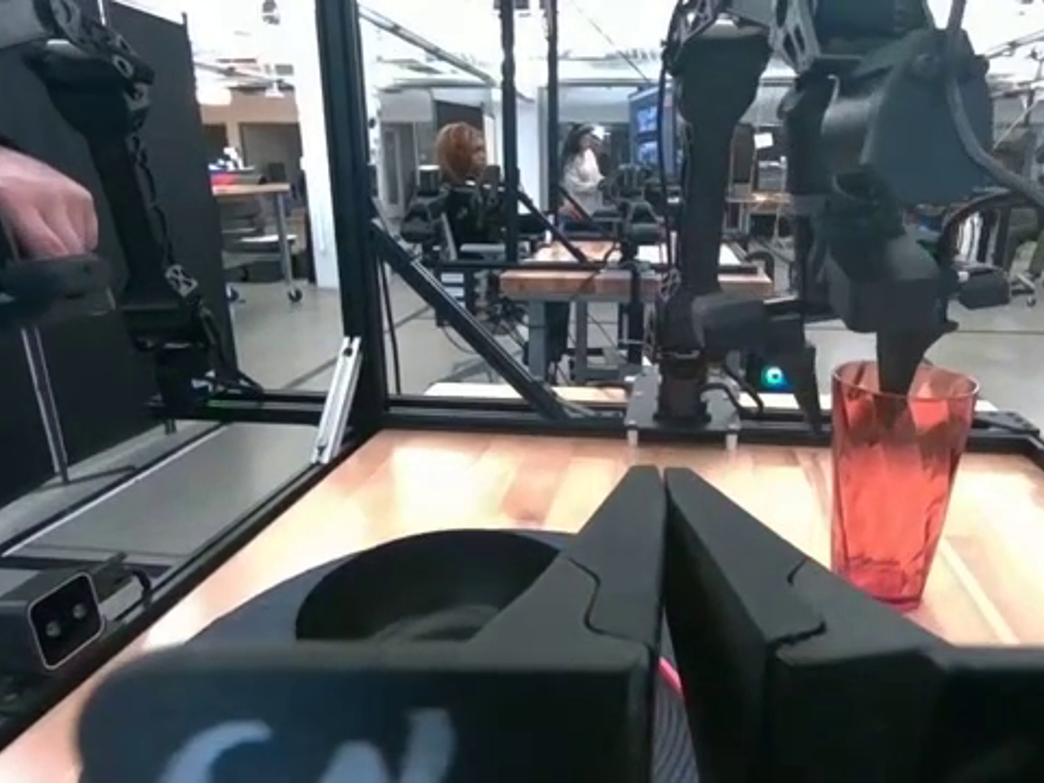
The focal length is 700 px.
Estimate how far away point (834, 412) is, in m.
0.510
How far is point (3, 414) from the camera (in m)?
2.331
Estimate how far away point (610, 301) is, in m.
2.015
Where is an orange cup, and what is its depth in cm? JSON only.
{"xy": [901, 479], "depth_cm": 47.8}
